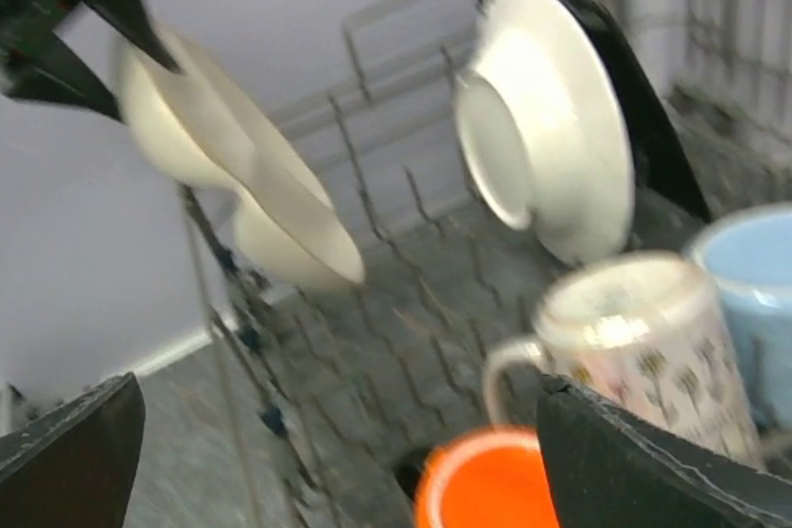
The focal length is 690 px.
Zoomed in at the bottom of this image and scrolling up, which of the flower-patterned white mug near column 629, row 324 or the orange mug near column 487, row 525 comes into view first?
=> the orange mug
In the picture, if the flower-patterned white mug near column 629, row 324 slid a little to the left, would the sideways gap between the flower-patterned white mug near column 629, row 324 and the orange mug near column 487, row 525 widen?
=> no
Gripper shoves the orange mug near column 487, row 525 sideways, camera view: which way does it go, left or right?
=> right
To set a sponge in the opposite half of the image from the flower-patterned white mug near column 629, row 324, should the robot put it in the right or left half?
=> left
